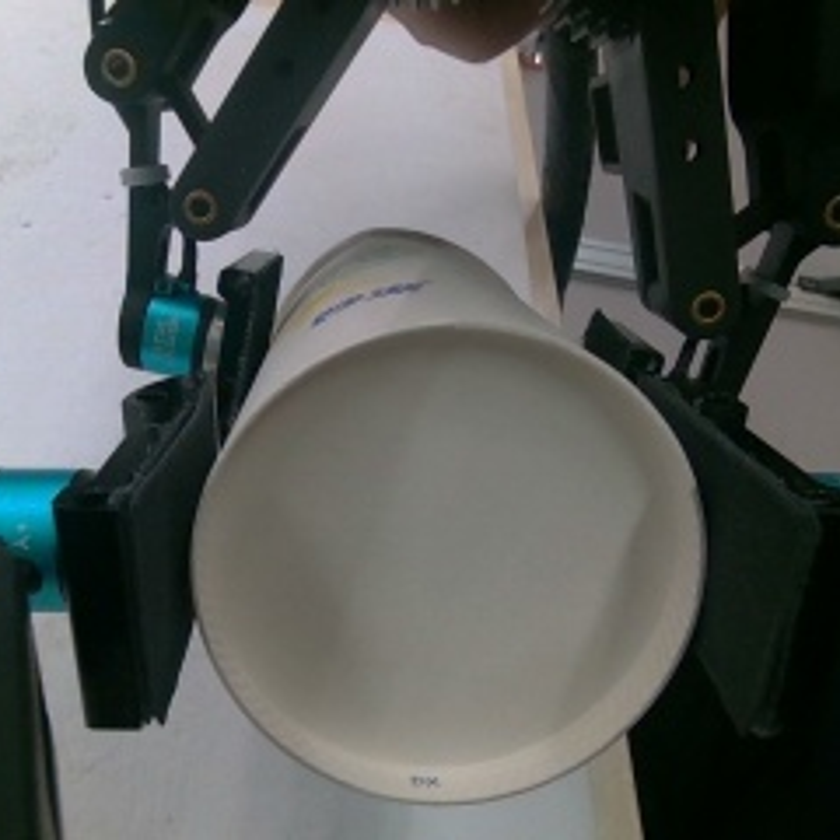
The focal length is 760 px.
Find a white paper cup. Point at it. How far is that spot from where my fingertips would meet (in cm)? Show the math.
Where the fingertips would meet: pixel (422, 469), depth: about 11.4 cm
White paper cup: pixel (446, 540), depth: about 7.9 cm
Forward = object depth - fingertip depth = 7.9 - 11.4 = -3.5 cm
Right of the fingertips: about 0.0 cm
Down from the fingertips: about 0.5 cm
Total distance = sqrt(forward^2 + right^2 + down^2) = sqrt((-3.5)^2 + 0.0^2 + 0.5^2) = 3.5 cm
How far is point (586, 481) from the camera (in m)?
0.078
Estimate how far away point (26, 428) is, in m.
0.235
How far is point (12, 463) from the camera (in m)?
0.228
